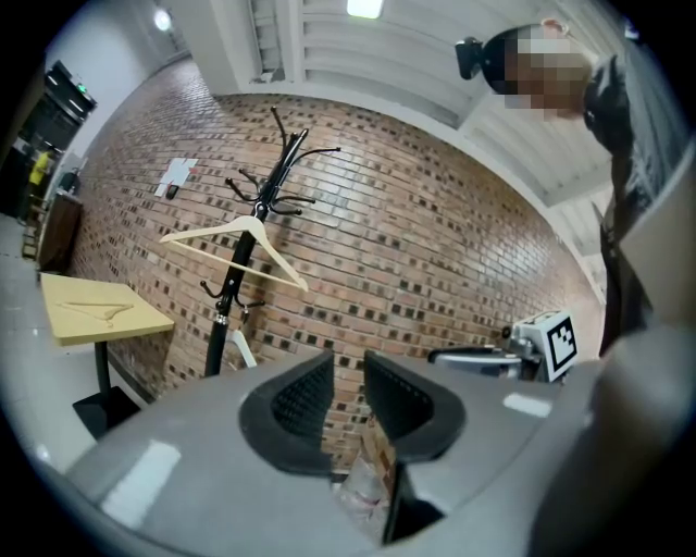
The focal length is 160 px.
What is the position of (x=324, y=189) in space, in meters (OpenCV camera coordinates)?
(-0.135, -0.432, 0.777)

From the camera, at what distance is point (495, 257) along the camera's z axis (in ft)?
2.932

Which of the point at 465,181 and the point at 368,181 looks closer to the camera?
the point at 368,181

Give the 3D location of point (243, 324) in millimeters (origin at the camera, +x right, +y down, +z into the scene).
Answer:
(-496, 231, 658)

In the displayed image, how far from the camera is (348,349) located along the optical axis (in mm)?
709

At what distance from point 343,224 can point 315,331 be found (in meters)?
0.512

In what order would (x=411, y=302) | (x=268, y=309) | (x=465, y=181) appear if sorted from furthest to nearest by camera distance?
(x=465, y=181)
(x=411, y=302)
(x=268, y=309)

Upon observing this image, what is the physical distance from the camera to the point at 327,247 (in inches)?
29.39

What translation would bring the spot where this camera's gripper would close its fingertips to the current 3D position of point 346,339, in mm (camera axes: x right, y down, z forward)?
(-29, 244, 603)

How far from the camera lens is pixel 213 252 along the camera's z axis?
670 mm

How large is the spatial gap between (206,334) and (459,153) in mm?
2014

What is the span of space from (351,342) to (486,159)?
5.921 feet

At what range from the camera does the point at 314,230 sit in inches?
29.40

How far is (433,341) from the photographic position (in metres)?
0.766

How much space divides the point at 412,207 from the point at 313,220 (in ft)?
1.755

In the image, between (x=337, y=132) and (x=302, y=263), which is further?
(x=337, y=132)

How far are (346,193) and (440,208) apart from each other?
56.1 centimetres

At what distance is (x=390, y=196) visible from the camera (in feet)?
2.703

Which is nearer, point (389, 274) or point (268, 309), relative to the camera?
point (268, 309)

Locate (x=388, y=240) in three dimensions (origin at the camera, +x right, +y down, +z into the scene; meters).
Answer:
(0.187, -0.166, 0.791)

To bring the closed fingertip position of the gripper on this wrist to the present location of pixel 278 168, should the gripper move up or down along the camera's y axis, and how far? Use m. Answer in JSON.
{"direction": "up", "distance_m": 0.418}

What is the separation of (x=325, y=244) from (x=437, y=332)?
2.373ft

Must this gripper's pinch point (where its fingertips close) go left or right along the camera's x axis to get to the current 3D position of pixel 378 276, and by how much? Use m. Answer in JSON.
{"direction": "right", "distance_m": 0.124}

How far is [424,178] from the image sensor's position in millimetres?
874

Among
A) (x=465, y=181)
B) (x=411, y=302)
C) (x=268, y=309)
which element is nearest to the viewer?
(x=268, y=309)

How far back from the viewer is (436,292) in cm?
79.7

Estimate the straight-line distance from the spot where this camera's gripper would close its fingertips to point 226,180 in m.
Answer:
0.548
